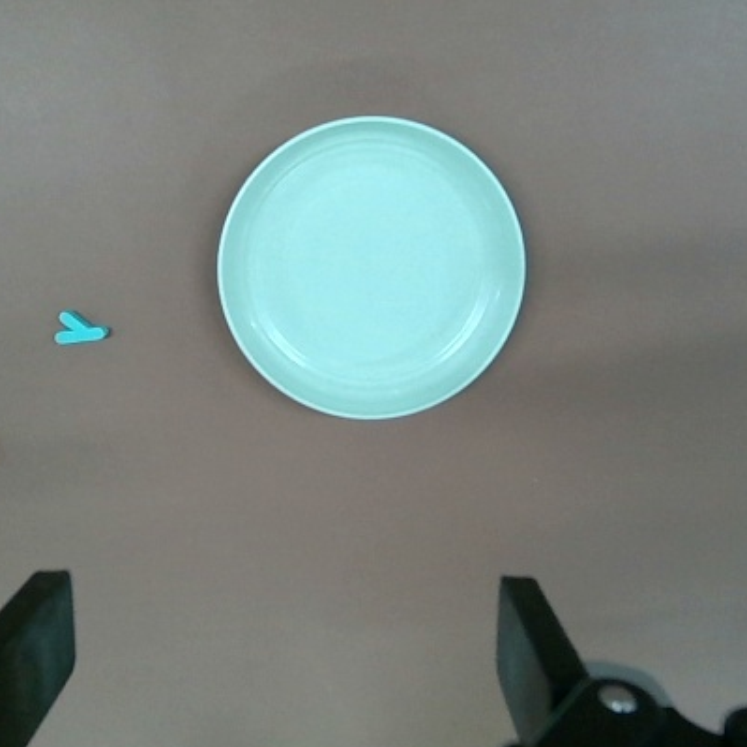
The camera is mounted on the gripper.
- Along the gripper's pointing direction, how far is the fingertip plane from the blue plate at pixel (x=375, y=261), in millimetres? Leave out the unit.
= 333
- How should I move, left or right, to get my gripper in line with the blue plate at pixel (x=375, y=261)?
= right
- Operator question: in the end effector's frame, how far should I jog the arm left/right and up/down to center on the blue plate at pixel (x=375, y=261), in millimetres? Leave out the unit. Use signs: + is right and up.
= [38, 67]
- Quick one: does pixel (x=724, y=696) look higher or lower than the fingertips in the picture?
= lower
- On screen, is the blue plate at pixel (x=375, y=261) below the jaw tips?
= no
